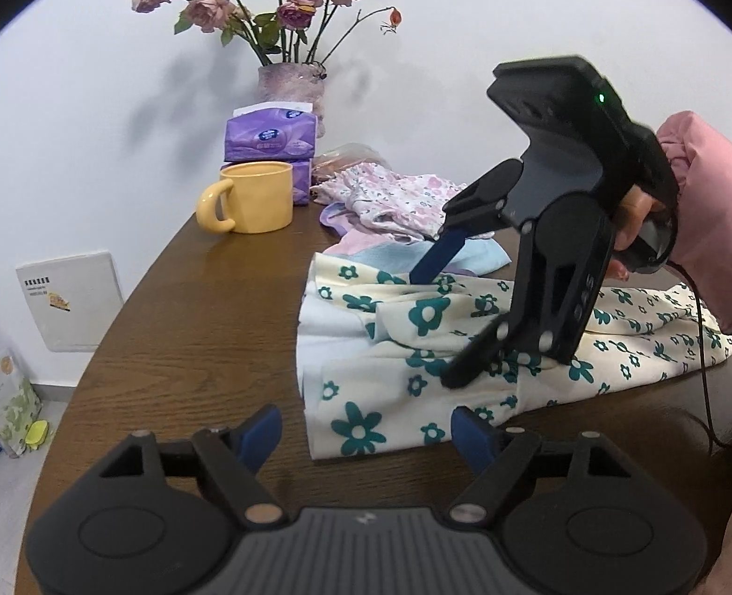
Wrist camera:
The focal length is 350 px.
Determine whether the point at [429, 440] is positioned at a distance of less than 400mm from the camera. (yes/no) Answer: yes
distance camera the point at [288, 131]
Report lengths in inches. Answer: 17.9in.
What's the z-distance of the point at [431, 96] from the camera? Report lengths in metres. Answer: Estimated at 0.668m.
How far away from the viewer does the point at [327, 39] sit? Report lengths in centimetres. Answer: Depth: 57.5cm.
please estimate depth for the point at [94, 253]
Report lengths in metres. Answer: I'd estimate 0.687m.
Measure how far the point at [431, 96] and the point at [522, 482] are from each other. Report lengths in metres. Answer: roughly 0.780m
